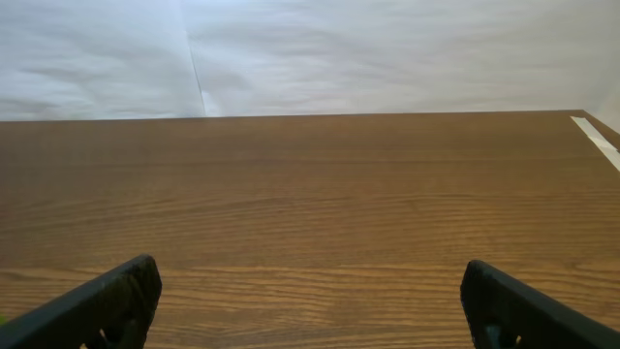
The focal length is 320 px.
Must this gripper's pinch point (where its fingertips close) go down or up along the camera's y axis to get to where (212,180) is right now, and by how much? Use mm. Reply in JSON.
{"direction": "up", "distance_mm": 26}

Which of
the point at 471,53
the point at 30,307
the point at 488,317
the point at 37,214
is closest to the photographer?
the point at 488,317

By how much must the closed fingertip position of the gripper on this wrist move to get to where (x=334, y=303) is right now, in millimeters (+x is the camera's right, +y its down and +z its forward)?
(27, 103, 236)

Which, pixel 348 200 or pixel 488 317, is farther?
pixel 348 200

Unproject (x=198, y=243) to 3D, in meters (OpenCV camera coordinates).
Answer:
(-0.141, 0.084, 0.404)

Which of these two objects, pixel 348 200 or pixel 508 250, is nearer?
pixel 508 250

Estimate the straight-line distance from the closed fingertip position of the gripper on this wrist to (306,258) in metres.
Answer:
0.29

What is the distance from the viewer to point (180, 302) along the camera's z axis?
1.112 ft

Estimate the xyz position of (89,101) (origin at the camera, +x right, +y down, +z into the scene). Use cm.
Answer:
(-45.9, -16.1, 65.9)

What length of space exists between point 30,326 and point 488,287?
4.12 inches

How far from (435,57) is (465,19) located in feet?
0.24

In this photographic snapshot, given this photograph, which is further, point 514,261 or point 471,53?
point 471,53

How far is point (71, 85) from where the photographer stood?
638 millimetres

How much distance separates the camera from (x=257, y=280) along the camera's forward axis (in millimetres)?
360

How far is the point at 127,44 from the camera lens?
1.921ft

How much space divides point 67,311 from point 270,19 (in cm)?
57.3

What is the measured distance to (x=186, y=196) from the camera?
1.565 feet

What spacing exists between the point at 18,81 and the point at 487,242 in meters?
0.89

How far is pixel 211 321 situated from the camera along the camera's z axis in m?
0.32

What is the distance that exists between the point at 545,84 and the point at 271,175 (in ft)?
1.85

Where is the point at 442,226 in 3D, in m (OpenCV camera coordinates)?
(0.175, 0.064, 0.416)

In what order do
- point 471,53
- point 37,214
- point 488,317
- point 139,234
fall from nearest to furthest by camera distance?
point 488,317
point 139,234
point 37,214
point 471,53

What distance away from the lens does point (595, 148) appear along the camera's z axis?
544mm

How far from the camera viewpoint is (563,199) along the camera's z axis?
1.472 ft

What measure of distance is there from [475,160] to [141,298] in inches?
21.57

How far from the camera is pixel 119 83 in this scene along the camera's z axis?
635 millimetres

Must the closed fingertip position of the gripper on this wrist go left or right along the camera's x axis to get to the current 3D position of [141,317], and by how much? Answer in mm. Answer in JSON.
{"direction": "left", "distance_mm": 48}
